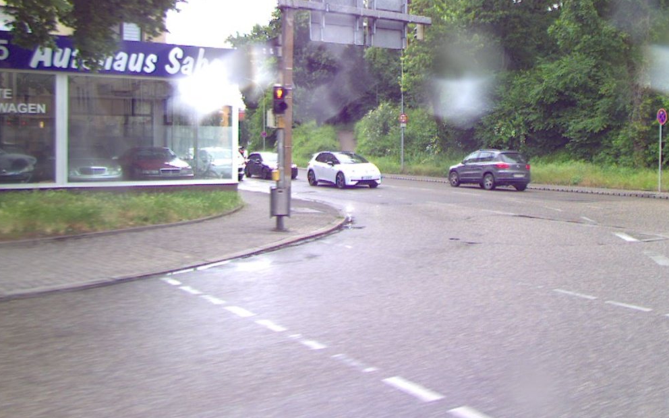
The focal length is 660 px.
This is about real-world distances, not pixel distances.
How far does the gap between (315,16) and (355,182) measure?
728cm

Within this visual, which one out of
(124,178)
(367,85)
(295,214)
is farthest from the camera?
(367,85)

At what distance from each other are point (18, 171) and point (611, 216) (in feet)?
48.9

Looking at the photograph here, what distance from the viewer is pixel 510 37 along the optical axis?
4211 cm

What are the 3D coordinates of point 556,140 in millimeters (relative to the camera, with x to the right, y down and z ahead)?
(12707, -3774, 37590)

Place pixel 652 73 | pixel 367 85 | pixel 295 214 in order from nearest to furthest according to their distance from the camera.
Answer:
pixel 295 214
pixel 652 73
pixel 367 85

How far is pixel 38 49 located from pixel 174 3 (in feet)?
19.2

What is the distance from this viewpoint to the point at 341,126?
2679 inches

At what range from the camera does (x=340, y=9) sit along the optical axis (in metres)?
23.4

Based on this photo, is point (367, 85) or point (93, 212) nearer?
point (93, 212)

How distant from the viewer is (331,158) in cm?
2870

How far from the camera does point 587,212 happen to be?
53.7ft

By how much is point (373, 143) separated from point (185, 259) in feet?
135

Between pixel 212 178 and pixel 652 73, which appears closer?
pixel 212 178

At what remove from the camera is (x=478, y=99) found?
137 feet

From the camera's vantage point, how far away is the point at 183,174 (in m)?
19.5

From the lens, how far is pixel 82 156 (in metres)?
18.0

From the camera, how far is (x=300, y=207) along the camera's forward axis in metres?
16.9

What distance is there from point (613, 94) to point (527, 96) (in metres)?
4.87

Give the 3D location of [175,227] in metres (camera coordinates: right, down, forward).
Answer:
(-2.92, 0.31, 12.26)

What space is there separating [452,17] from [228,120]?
69.9 feet

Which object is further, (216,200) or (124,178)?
(124,178)

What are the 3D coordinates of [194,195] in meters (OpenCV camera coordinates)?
(-3.15, -0.32, 15.01)
